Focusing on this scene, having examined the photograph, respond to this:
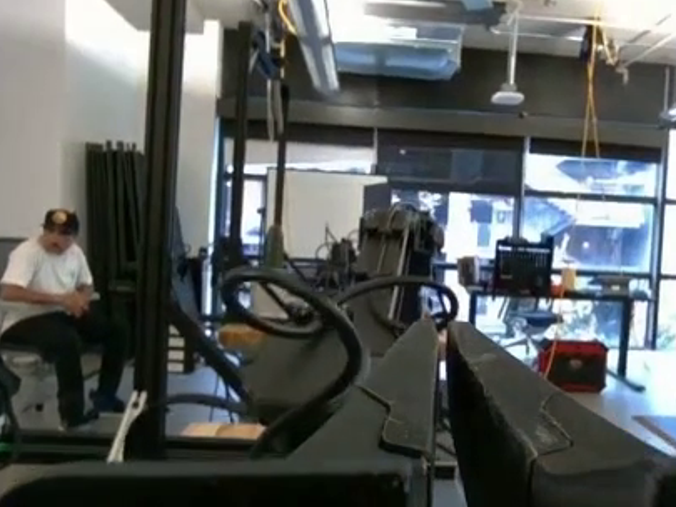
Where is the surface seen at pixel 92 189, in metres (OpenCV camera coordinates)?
(-1.949, -0.514, 4.617)

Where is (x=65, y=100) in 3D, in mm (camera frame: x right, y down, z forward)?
(-1943, -1100, 4169)

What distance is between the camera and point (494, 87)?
5.029 m

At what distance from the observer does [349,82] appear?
514.5 centimetres

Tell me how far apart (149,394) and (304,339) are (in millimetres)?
594

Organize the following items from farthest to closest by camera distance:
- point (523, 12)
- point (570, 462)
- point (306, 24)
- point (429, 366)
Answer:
1. point (523, 12)
2. point (306, 24)
3. point (429, 366)
4. point (570, 462)

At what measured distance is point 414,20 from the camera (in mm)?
4057

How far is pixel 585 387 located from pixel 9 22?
199.53 inches

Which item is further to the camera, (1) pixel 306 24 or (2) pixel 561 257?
(2) pixel 561 257

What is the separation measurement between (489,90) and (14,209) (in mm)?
4009

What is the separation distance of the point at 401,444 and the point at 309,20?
3.786 m

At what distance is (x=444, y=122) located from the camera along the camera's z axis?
5.044m

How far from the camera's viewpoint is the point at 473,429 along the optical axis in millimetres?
82

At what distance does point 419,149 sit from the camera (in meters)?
5.092

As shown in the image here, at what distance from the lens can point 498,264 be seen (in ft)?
14.046

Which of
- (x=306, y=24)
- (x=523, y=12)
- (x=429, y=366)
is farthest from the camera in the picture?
(x=523, y=12)

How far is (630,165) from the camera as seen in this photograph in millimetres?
4825

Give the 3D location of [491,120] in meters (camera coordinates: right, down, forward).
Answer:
(1.445, -1.245, 4.991)

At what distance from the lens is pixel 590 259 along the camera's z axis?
4834mm

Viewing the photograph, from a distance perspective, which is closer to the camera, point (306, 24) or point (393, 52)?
point (306, 24)

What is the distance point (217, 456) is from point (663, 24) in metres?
4.853

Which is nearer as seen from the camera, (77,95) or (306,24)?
(306,24)

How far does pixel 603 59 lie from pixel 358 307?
531.6 cm
